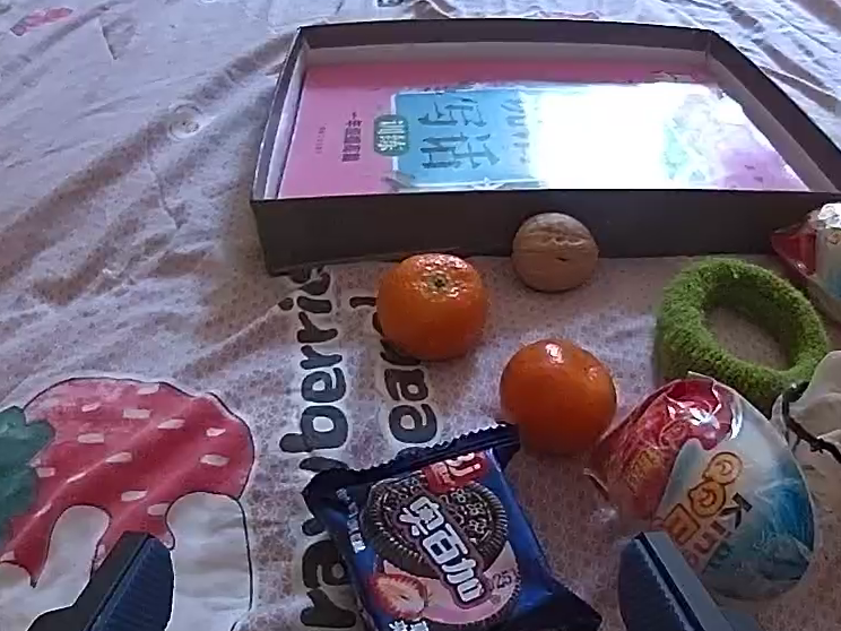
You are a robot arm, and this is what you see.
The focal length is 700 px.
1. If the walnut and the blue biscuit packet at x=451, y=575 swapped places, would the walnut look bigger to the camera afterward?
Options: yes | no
yes
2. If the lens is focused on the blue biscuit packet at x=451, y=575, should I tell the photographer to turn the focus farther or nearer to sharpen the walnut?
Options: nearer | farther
farther
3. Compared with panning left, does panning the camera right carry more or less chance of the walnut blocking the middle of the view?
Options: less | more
more
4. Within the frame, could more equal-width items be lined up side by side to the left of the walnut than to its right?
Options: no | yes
yes
